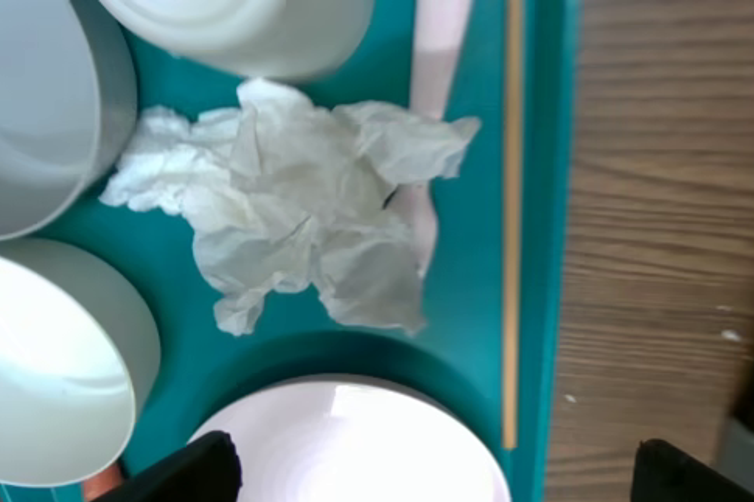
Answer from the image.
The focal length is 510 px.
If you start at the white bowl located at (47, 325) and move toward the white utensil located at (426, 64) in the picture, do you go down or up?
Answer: up
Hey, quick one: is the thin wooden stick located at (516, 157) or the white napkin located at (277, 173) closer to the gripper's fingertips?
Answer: white napkin
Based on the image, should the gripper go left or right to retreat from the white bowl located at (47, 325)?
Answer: right
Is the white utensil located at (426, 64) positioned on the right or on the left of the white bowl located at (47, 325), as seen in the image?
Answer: right
